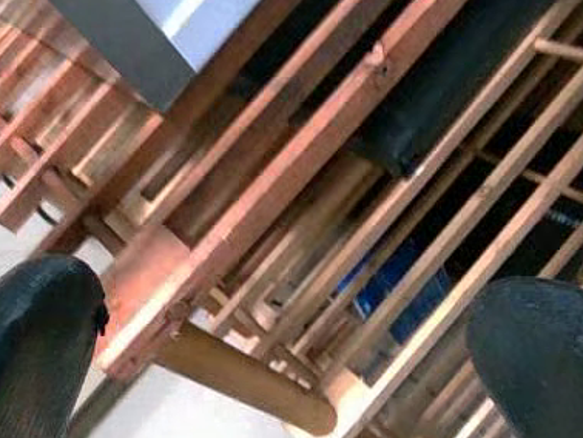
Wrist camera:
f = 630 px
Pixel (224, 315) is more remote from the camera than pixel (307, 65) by 20.1 cm.
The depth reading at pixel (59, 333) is 8.1 cm.
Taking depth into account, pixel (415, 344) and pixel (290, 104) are 16.8 cm apart.
